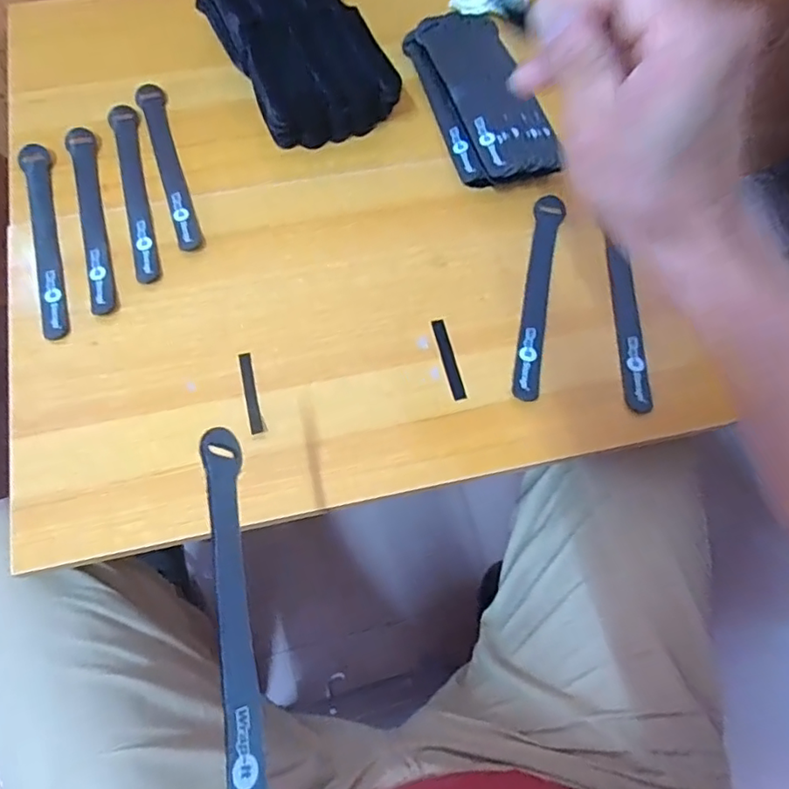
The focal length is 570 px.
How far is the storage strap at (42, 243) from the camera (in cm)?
47.7
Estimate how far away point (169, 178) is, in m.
0.504
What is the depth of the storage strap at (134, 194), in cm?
49.7
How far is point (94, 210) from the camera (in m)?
0.483
